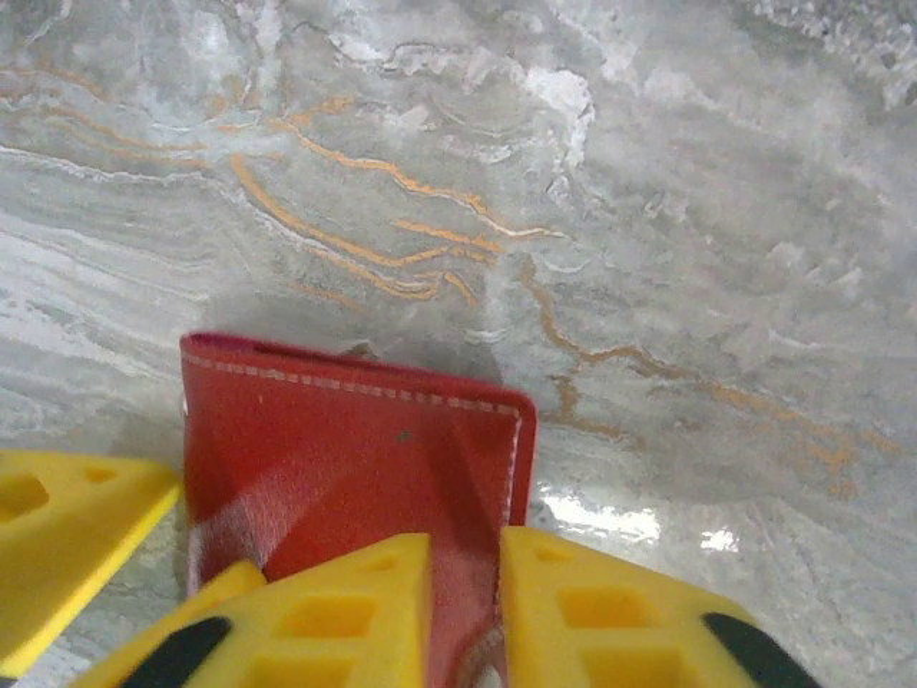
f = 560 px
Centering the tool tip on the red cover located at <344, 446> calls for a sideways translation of 25 mm left.
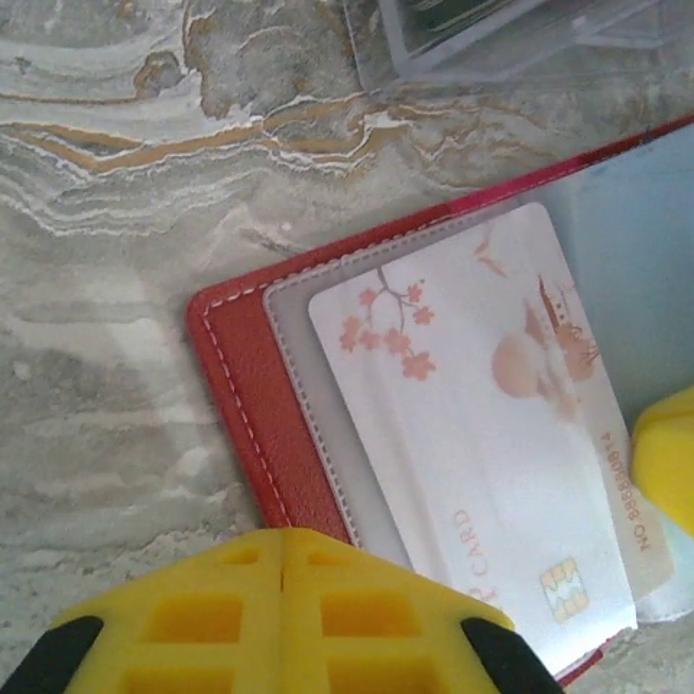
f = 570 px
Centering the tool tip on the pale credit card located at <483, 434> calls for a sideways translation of 39 mm right.
